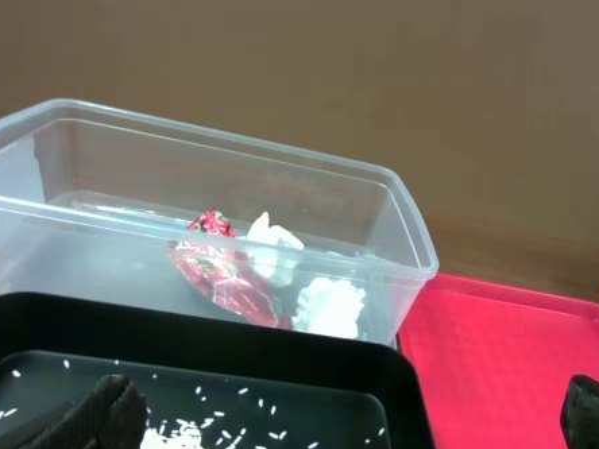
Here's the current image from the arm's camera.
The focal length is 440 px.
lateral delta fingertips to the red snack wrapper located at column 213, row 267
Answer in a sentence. To line the gripper up with the red snack wrapper located at column 213, row 267, it needs to move 8.5 centimeters left.
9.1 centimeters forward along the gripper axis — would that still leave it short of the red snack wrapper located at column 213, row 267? yes
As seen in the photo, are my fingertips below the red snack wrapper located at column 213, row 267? Yes.
